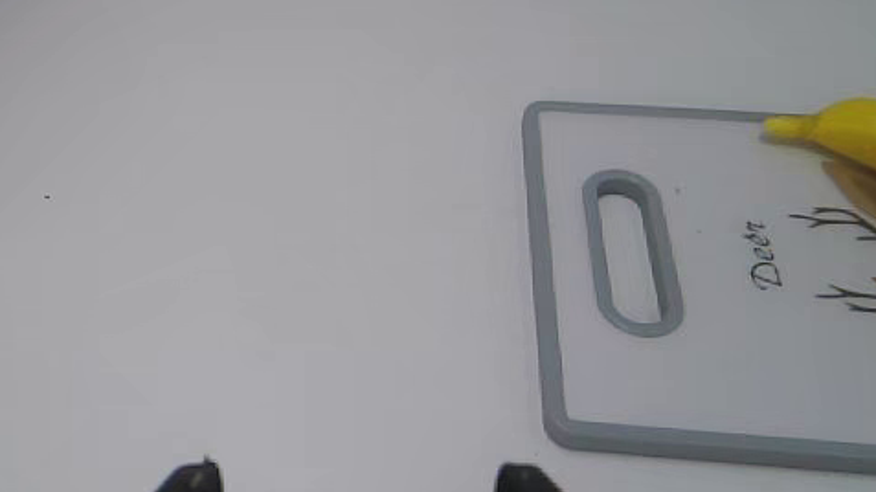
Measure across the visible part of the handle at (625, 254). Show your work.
True size ≈ 4.0 cm
Edge pixels: (593, 261), (670, 245)
Size in the image = sqrt((670 - 593)^2 + (261 - 245)^2) = 79 px
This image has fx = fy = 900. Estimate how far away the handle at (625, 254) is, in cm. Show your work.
Distance = focal length * true size / size in the image = 900 * 4.0 / 79 = 45.6 cm
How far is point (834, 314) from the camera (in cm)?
42.8
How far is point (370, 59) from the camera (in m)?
0.565
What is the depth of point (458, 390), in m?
0.407
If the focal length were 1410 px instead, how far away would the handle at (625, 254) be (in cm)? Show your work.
Distance = focal length * true size / size in the image = 1410 * 4.0 / 79 = 71.4 cm
